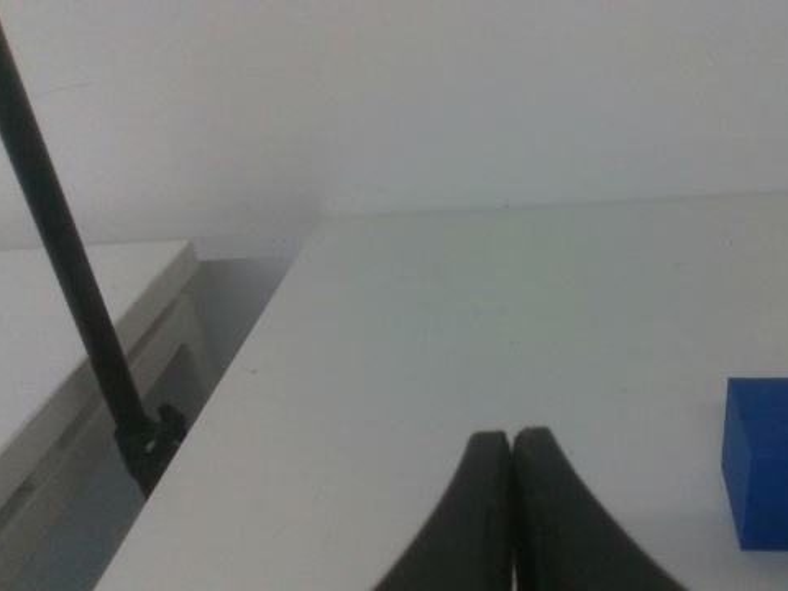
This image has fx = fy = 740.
**Question:** How much farther forward along the tool axis is the thin black pole located at x=61, y=247 than the fingertips in centimetres?
**Answer:** Around 28.7 centimetres.

**Question:** how much to nudge the hand left or right for the thin black pole located at x=61, y=247
Use centimetres.
**Answer:** Left 23.8 centimetres.

